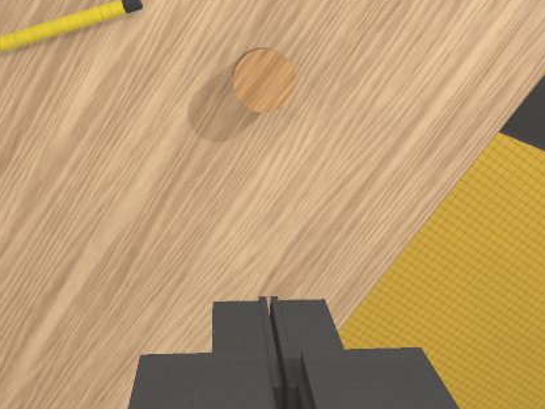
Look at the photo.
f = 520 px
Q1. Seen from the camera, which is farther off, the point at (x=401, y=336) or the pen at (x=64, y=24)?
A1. point at (x=401, y=336)

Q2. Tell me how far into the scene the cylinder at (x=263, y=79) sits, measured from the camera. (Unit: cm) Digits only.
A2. 34.4

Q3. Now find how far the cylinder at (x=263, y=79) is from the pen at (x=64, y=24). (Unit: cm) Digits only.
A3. 14.1

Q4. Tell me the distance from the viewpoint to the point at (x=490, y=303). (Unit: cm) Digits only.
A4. 144.7

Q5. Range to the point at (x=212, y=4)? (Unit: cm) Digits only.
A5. 35.1

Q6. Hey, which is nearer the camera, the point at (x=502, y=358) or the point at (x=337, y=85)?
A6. point at (x=337, y=85)

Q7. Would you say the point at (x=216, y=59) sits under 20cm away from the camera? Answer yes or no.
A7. No.

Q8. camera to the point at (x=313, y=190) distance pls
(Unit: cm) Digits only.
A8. 40.4

